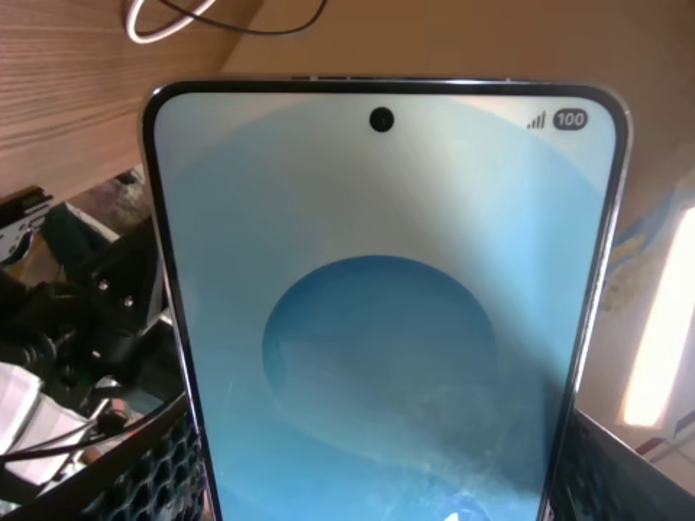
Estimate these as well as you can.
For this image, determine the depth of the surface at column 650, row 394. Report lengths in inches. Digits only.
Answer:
78.6
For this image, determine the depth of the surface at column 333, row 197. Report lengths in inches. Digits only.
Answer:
3.0
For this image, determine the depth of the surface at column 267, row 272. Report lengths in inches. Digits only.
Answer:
3.2
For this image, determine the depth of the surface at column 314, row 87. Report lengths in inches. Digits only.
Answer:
2.8
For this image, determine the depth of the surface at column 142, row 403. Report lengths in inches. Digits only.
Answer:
18.5
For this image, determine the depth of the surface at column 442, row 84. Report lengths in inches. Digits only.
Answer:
2.7
